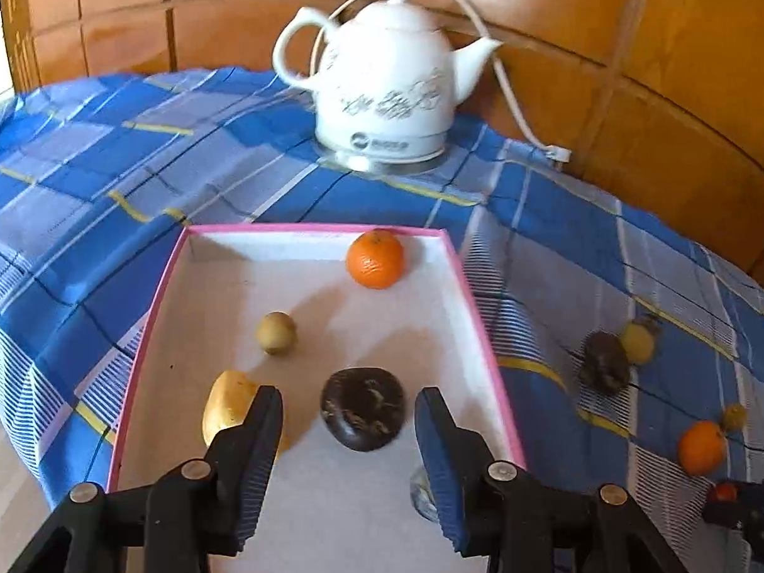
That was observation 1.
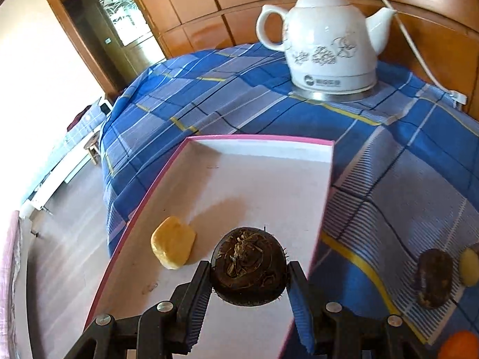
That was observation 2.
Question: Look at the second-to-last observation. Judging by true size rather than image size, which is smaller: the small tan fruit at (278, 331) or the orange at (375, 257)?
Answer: the small tan fruit

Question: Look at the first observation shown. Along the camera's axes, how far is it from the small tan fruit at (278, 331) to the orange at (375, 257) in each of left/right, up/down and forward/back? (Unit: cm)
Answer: right 5.7 centimetres; up 4.5 centimetres; forward 3.3 centimetres

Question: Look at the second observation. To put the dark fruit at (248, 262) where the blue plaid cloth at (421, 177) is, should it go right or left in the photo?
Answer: right

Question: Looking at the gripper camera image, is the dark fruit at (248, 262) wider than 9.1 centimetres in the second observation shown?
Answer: nope

